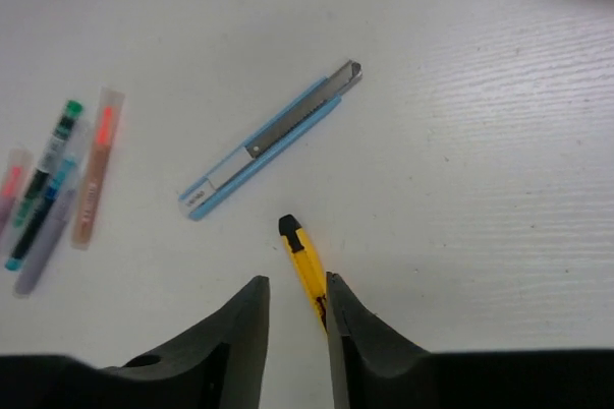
### For alignment with the purple pen at pixel 57,220, what lateral step should the arm take in cm? A rough figure will do. Leave out the unit. Use signs: + is right.
-19

### In the approach direction, what's the distance between the fingertips and the purple pen at pixel 57,220 in cm? A rough figure will do. Leave out the unit.
12

